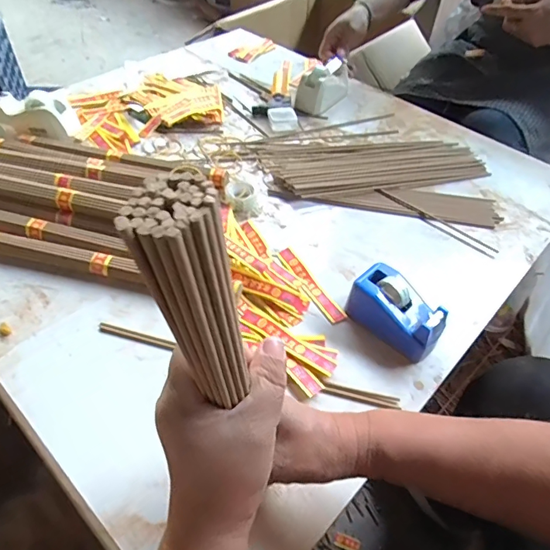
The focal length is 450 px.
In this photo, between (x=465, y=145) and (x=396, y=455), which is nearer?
(x=396, y=455)

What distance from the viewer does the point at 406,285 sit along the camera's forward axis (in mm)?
472

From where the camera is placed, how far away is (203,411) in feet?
0.712

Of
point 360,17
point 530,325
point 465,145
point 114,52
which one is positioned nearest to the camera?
point 465,145

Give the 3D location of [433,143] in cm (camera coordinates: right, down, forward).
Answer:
(26.7, -22.2, 74.9)

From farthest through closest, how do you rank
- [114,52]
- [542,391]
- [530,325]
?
[114,52], [530,325], [542,391]

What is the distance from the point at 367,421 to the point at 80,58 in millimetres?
1980

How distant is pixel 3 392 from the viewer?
0.419m

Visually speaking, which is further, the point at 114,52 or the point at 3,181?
the point at 114,52

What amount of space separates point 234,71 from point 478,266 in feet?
2.008

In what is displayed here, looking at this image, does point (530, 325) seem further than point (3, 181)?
Yes

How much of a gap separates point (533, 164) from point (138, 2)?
215.9cm

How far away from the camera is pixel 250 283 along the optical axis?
50.8 cm

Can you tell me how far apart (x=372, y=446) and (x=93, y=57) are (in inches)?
78.50

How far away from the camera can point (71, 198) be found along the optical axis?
0.545 m

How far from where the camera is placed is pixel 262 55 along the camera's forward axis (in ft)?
3.043

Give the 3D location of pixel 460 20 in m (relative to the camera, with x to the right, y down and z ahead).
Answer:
(0.714, -0.977, 1.711)

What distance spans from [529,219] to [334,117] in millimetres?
362

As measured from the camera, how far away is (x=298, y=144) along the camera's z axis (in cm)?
72.0

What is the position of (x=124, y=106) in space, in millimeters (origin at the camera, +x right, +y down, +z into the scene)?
(-249, -280, 740)

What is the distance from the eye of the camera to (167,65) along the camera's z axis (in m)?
0.878

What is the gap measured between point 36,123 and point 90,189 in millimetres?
206

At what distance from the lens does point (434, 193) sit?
0.649m
